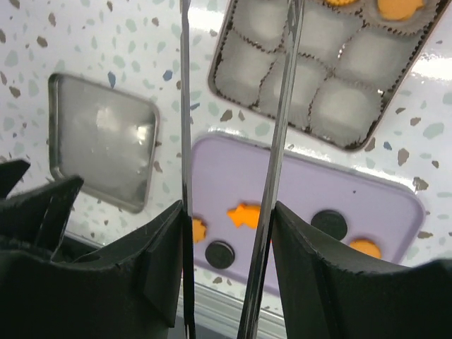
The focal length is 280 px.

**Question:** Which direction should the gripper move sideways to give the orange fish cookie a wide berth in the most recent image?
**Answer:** Left.

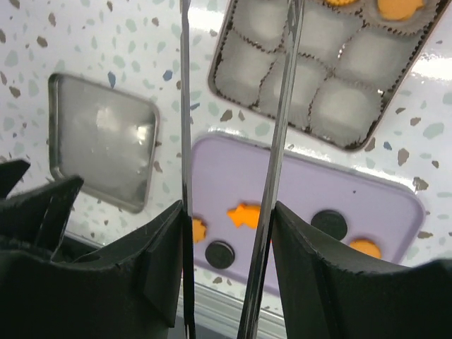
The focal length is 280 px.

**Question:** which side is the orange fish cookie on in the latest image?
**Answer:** Right.

